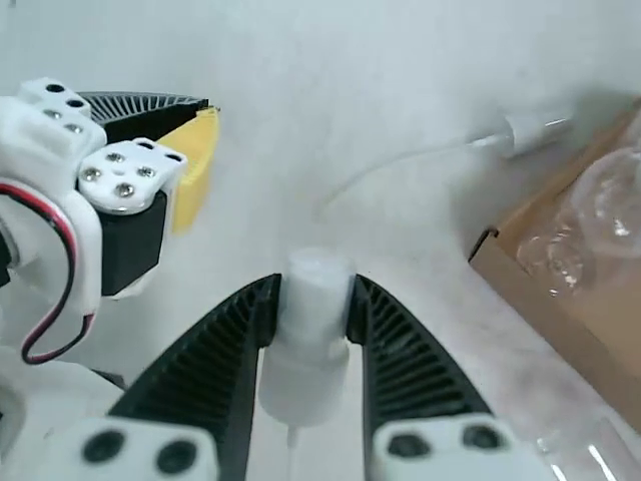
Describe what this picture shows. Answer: A gripper with black ribbed fingers holds a white object above a pale surface, with another robot part on the left and an open box of clear items on the right.
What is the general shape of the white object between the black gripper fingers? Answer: Roughly cylindrical
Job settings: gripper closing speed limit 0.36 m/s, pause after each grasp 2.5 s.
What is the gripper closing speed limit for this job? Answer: The gripper closing speed limit is 0.36 m/s.
Camera-wise, the spot at (x=226, y=225) or the spot at (x=51, y=381), which is closer? Answer: The spot at (x=51, y=381)
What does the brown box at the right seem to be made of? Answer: It seems to be made of cardboard.
How far away does the box wall at (x=531, y=286) sit from the point where this was shot in inches? Answer: Approx. 8.4 in
